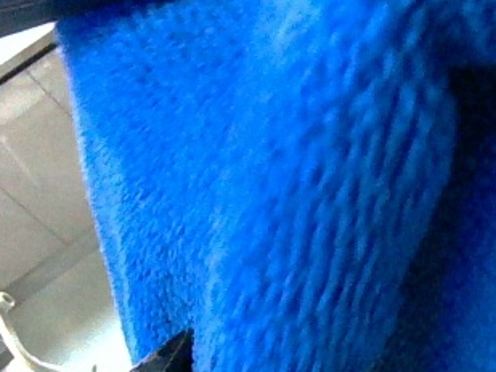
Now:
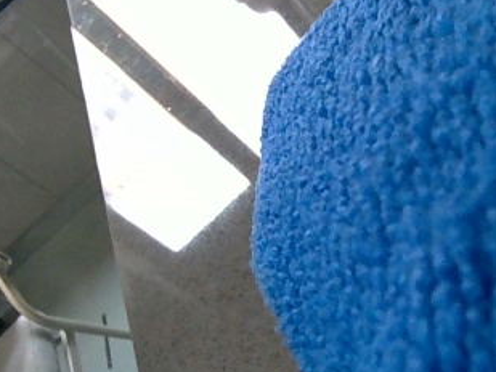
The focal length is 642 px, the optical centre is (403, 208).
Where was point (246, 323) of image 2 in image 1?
out of view
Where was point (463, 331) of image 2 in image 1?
moved
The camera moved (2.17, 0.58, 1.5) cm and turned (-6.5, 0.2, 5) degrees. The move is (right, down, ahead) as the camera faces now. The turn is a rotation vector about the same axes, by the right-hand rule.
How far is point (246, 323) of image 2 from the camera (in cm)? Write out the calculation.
Match in image 1: out of view, so can't triangulate
Depth by eye ≈ 50.4 cm
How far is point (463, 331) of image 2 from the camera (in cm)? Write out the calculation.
Match in image 1: it moved, so can't triangulate
Depth by eye ≈ 5.8 cm
